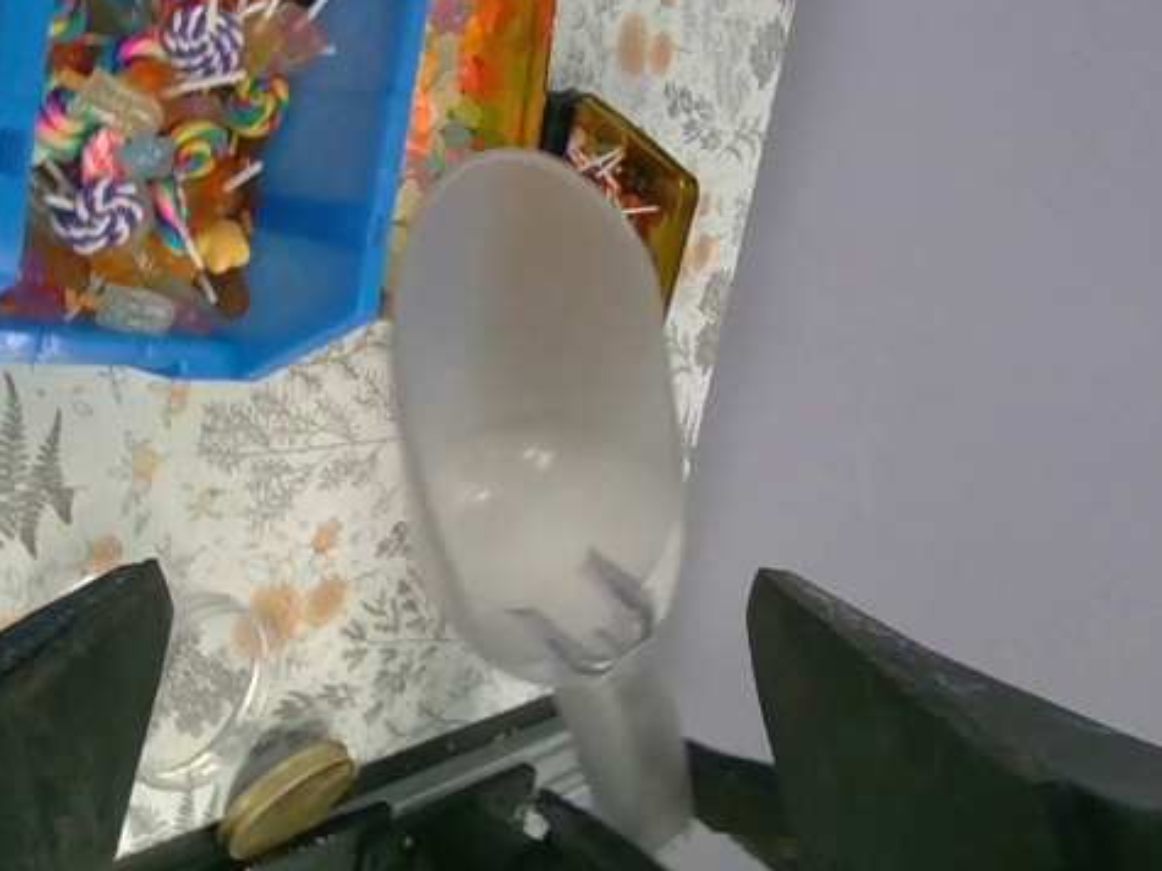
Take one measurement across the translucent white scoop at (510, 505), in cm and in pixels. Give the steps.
Actual span ≈ 6.3 cm
Opposite edges: (412, 516), (680, 488)
Apparent span = √((680 - 412)² + (516 - 488)²) = 269 px
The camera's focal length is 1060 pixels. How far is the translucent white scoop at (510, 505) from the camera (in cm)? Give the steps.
Depth = focal length · actual span / apparent span = 1060 · 6.3 / 269 = 24.8 cm
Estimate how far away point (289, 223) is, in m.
0.392
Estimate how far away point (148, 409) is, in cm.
45.3
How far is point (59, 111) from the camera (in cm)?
32.9
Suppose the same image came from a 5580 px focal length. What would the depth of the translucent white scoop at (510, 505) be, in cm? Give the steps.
Depth = focal length · actual span / apparent span = 5580 · 6.3 / 269 = 130.7 cm
